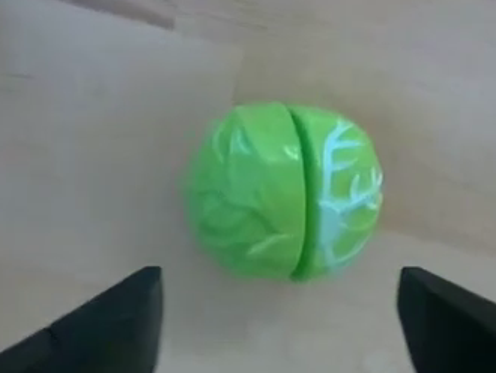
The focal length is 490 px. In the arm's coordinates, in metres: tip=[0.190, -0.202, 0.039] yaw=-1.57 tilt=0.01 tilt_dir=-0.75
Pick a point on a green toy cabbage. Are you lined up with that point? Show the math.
Green toy cabbage: pixel (286, 191)
Spot straight below the gripper: (286, 259)
Gap right in the image ≈ 0.000 m
Gap up in the image ≈ 0.018 m
Image right, in the arm's axes = (cos(yaw), sin(yaw)) = (cos(-1.57), sin(-1.57)) = (0.001, -1.000)
Image up, in the arm's axes = (-sin(yaw), cos(yaw)) = (1.000, 0.001)
Move = gap right × image right + gap up × image up = 0.000 × (0.001, -1.000) + 0.018 × (1.000, 0.001) = (0.018, 0.000) m
Target = tip + move = (0.190, -0.202) + (0.018, 0.000) = (0.208, -0.202) m
Distance to move = √(0.018² + 0.000²) = 0.018 m
Lined up (within 0.02 m)? 0.018 < 0.02, so yes
